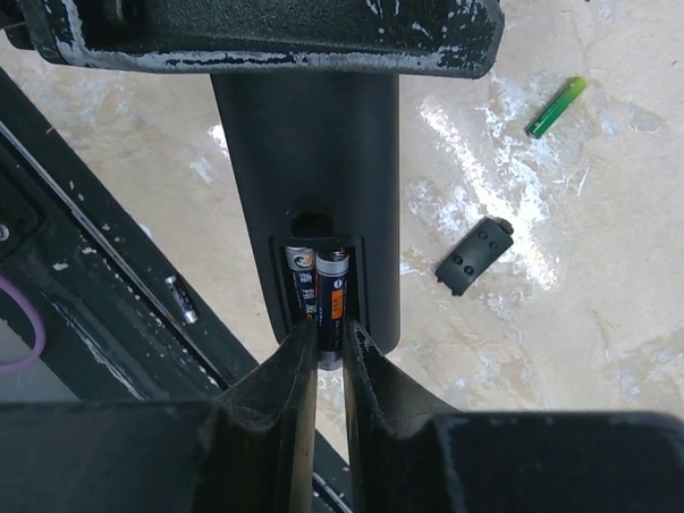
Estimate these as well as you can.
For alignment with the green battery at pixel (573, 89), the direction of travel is right.
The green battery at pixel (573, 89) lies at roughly 282 millimeters from the camera.
